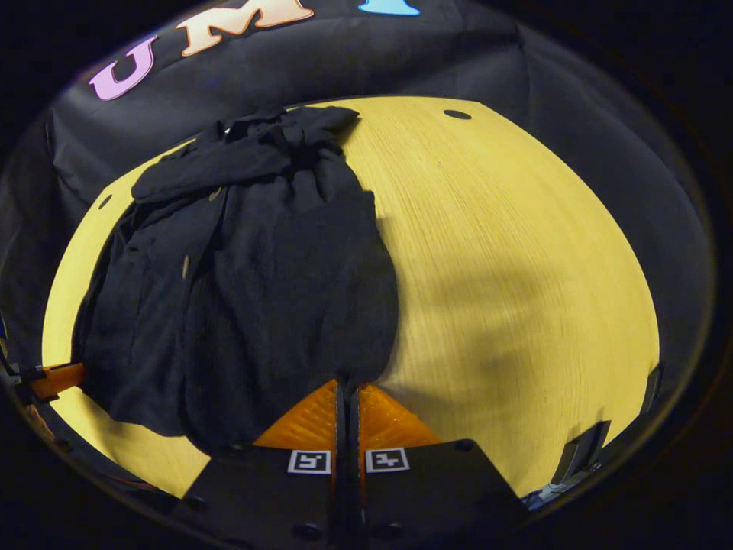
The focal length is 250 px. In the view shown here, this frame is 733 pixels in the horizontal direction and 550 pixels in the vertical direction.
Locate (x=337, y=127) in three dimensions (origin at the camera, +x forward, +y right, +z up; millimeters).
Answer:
(295, -32, 235)

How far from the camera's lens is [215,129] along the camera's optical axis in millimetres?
355

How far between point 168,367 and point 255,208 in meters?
0.17

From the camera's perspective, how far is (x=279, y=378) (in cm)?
13.6

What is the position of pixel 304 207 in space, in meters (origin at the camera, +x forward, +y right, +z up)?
(0.214, -0.054, 0.070)

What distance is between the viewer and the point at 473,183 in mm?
249

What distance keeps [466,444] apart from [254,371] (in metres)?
0.13

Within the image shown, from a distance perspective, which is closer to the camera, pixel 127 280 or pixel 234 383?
pixel 234 383

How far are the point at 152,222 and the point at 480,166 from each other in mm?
408

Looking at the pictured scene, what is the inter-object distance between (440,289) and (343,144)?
0.26 meters

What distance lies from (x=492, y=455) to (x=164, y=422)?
24.2cm

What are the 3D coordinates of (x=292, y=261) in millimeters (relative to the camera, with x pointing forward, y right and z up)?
(177, -53, 12)

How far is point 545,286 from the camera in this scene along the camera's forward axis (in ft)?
0.58

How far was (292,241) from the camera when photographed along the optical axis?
7.32 inches

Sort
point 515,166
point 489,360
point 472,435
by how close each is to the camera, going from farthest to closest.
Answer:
point 515,166
point 489,360
point 472,435

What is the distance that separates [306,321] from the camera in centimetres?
15.5

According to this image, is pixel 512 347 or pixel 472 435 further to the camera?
pixel 512 347

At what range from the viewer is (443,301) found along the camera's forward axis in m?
0.17

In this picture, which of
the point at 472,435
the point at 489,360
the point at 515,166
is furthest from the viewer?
the point at 515,166

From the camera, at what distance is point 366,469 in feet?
0.18

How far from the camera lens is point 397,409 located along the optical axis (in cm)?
10.4

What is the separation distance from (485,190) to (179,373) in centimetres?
34.0

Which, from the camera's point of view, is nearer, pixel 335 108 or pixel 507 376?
pixel 507 376
